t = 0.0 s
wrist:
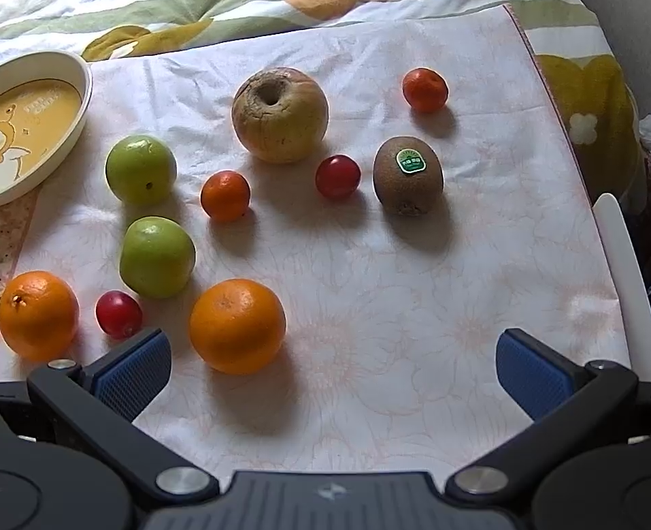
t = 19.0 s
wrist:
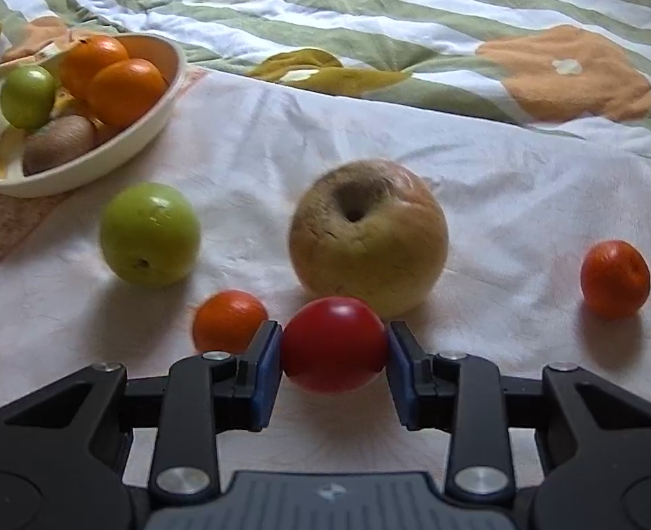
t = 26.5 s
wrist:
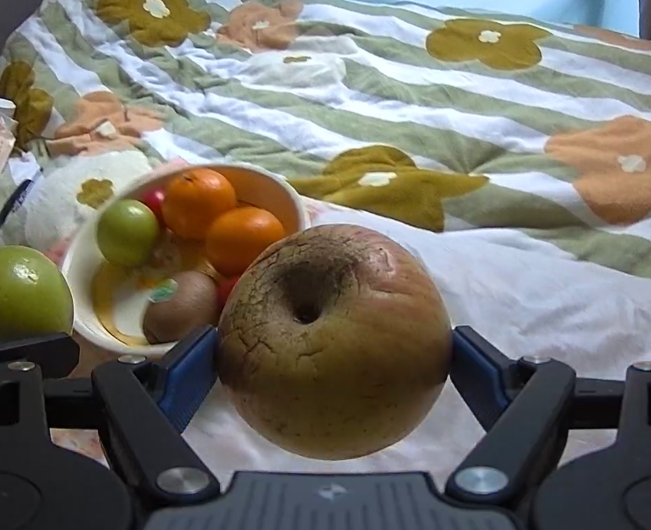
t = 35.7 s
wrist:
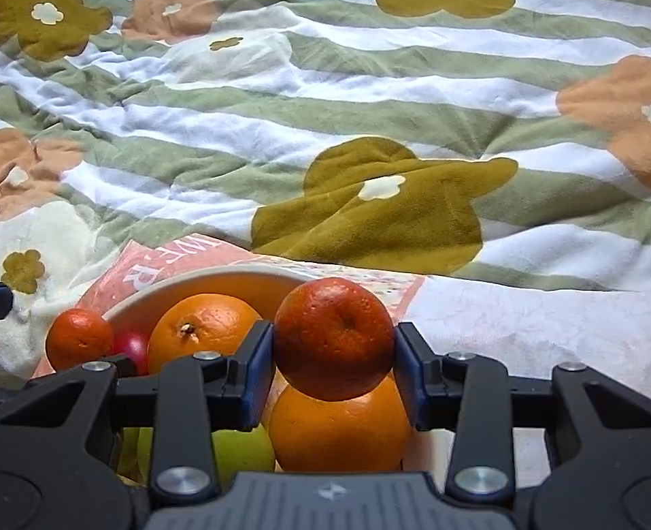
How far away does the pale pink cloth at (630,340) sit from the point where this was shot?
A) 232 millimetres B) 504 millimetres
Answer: A) 232 millimetres
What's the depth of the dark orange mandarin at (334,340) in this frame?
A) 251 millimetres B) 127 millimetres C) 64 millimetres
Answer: B) 127 millimetres
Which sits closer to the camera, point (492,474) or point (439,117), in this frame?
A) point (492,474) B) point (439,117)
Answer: A) point (492,474)
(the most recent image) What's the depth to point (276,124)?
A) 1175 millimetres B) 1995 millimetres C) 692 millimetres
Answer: C) 692 millimetres
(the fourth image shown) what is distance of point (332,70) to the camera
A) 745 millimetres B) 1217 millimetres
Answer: A) 745 millimetres
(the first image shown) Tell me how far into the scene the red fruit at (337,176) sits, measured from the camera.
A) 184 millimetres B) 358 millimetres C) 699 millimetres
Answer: B) 358 millimetres
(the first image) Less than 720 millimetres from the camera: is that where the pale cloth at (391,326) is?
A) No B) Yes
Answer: B) Yes
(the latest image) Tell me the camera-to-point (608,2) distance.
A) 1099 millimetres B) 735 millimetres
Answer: B) 735 millimetres
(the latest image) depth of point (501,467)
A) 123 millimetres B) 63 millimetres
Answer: B) 63 millimetres
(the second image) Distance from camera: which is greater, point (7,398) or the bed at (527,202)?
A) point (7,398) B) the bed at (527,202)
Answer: B) the bed at (527,202)
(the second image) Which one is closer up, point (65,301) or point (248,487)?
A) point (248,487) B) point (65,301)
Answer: A) point (248,487)
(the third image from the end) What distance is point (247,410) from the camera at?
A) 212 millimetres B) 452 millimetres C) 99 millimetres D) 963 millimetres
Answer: C) 99 millimetres
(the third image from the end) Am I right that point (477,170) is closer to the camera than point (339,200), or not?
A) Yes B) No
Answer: B) No
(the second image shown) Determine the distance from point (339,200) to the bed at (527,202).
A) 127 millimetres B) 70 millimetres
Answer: A) 127 millimetres
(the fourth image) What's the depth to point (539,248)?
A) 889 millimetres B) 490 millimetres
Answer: B) 490 millimetres
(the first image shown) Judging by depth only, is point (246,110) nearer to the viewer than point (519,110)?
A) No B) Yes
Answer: B) Yes
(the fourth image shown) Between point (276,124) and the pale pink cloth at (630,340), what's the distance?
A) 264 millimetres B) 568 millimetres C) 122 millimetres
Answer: B) 568 millimetres
